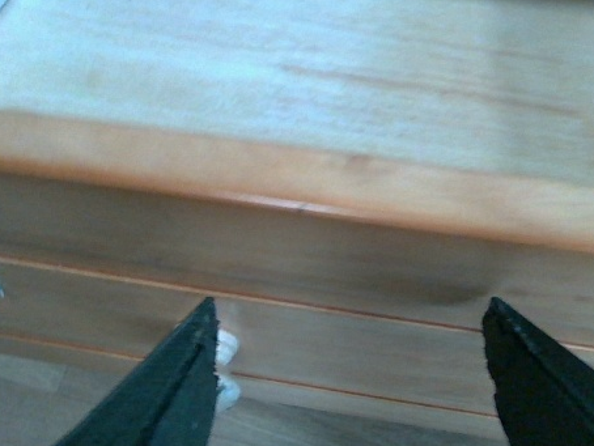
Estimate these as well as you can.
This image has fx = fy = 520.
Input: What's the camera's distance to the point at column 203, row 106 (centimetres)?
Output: roughly 24.7 cm
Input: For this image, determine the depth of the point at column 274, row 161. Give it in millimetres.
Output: roughly 90 mm
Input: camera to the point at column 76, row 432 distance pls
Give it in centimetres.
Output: roughly 6.9 cm
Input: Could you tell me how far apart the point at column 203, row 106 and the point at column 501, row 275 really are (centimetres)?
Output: roughly 18.3 cm
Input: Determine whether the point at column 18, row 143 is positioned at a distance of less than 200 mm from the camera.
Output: yes
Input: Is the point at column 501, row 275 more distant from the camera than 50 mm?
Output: yes
